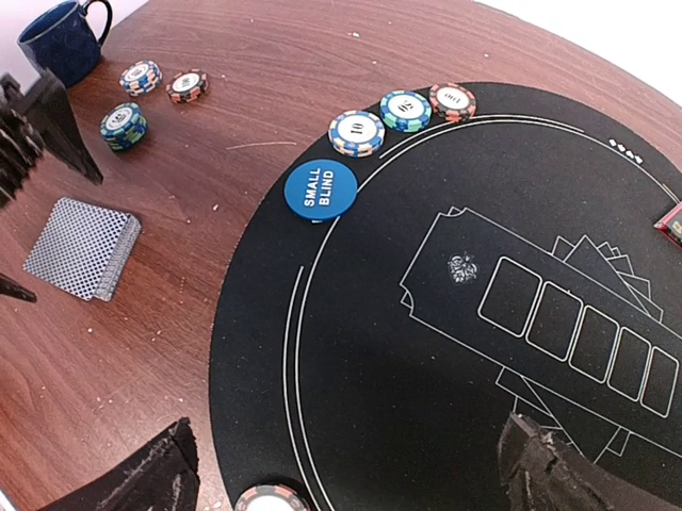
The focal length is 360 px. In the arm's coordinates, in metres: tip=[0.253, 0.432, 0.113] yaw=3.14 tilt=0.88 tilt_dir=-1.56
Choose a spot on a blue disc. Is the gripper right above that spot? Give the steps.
Blue disc: pixel (321, 188)
Going straight down, the gripper lands at: (355, 433)
Offset right in the image ≈ -0.019 m
Offset up in the image ≈ 0.153 m
Image right, in the arm's axes = (cos(yaw), sin(yaw)) = (cos(3.14), sin(3.14)) = (-1.000, 0.002)
Image up, in the arm's axes = (-sin(yaw), cos(yaw)) = (-0.002, -1.000)
Move = offset right * image right + offset up * image up = -0.019 * (-1.000, 0.002) + 0.153 * (-0.002, -1.000) = (0.019, -0.153) m
New position = tip + move = (0.253, 0.432) + (0.019, -0.153) = (0.272, 0.279) m
Length of the move = sqrt(0.019^2 + (-0.153)^2) = 0.154 m
Lined up (within 0.02 m)? 0.154 >= 0.02, so no
